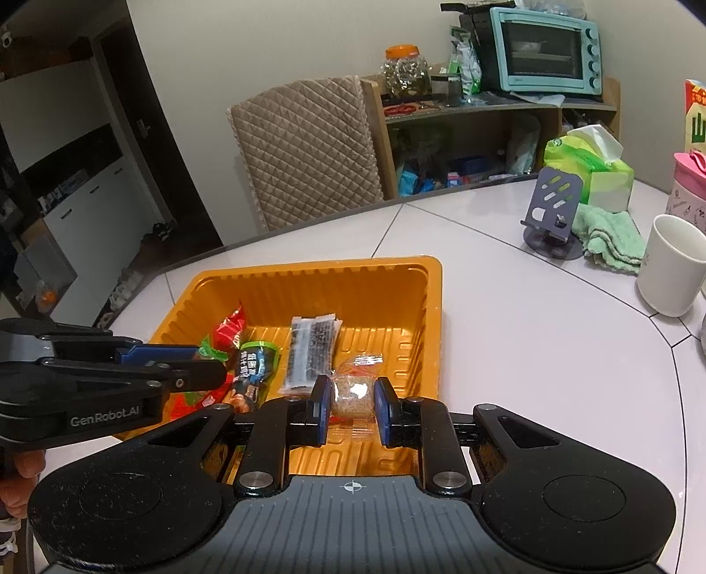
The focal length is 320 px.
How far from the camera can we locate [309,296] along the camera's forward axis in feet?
1.087

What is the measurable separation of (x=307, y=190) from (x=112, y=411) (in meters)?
1.046

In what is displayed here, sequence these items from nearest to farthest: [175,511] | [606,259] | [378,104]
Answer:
[175,511] < [606,259] < [378,104]

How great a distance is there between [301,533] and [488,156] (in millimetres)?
1376

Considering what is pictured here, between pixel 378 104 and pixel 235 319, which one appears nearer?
pixel 235 319

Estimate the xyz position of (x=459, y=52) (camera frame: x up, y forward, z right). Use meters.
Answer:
(0.873, 0.846, 0.368)

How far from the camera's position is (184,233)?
260.0 cm

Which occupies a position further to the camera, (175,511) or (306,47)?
(306,47)

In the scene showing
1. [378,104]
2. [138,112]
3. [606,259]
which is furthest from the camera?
[138,112]

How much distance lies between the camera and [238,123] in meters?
0.898

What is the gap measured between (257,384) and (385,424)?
214 millimetres

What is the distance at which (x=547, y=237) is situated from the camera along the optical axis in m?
0.372

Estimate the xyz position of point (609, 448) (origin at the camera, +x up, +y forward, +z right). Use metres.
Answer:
(-0.112, 0.181, 0.201)

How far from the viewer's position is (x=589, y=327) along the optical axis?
26.5 cm

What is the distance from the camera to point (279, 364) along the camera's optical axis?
32.1 cm

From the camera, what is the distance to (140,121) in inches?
85.83

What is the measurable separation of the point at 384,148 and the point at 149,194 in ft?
8.837

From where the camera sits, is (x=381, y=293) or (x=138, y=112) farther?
(x=138, y=112)

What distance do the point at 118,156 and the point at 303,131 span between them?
2410 mm

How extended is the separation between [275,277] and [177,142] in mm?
1178

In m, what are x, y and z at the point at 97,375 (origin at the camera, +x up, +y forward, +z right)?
(-0.030, 0.109, -0.110)

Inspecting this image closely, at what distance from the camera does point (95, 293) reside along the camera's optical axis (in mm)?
1831

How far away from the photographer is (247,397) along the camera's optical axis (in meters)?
0.268
